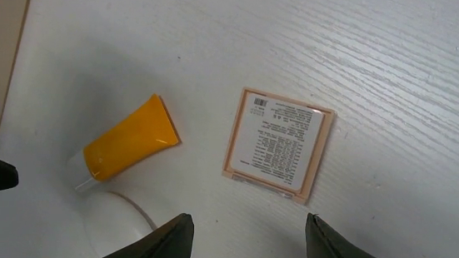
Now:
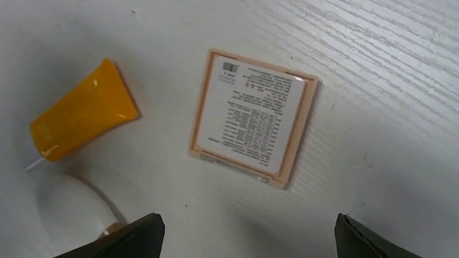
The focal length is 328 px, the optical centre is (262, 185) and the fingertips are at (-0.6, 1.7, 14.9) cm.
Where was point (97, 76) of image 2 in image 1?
[145, 108]
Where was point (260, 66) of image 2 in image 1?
[285, 101]
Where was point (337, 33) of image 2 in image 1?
[349, 76]
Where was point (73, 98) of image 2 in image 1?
[124, 127]
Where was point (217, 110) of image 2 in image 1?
[248, 137]
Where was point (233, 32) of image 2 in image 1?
[263, 74]
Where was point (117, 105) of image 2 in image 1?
[160, 133]
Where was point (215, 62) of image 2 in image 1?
[247, 98]
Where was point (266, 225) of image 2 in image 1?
[287, 237]
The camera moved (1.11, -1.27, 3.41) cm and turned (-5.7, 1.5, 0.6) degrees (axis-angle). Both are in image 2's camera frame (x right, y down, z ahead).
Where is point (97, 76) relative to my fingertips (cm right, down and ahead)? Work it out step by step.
Same point in image 1: (145, 108)
Lens distortion: small
Without the rotation = (145, 108) rotated by (5.7, -1.5, -0.6) degrees = (131, 73)
Disparity in x = 131 - 97 = 34 px
Pixels from centre = 131 - 262 = -131 px
Depth = (focal length × move right - pixels from centre × move ahead) / disparity = (328 × 1.11 - (-131) × 3.41) / 34 = (364.08 - (-446.71)) / 34 = 810.79 / 34 = 23.8 cm
Right of the camera ≈ -12.1 cm
Down from the camera ≈ -8.1 cm
Offset = (right, down, depth) - fingertips = (-12.1, -8.1, 23.8) - (-0.6, 1.7, 14.9) = (-11.5, -9.8, 8.9) cm
If I closed now, would that point be between the fingertips? no
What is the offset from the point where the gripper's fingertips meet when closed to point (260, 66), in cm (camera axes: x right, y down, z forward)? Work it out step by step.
Same point in image 1: (285, 101)
Lens distortion: small
Without the rotation = (285, 101) rotated by (5.7, -1.5, -0.6) degrees = (276, 65)
Disparity in x = 276 - 260 = 16 px
Pixels from centre = 276 - 262 = 14 px
Depth = (focal length × move right - pixels from centre × move ahead) / disparity = (328 × 1.11 - 14 × 3.41) / 16 = (364.08 - 47.74) / 16 = 316.34 / 16 = 19.8 cm
Right of the camera = (x - centre x) × depth / focal length = (260 - 262) × 19.8 / 328 = -0.1 cm
Down from the camera = (y - centre y) × depth / focal length = (66 - 185) × 19.8 / 328 = -7.2 cm
Offset = (right, down, depth) - fingertips = (-0.1, -7.2, 19.8) - (-0.6, 1.7, 14.9) = (0.5, -8.9, 4.9) cm
If I closed now, would that point be between the fingertips? no
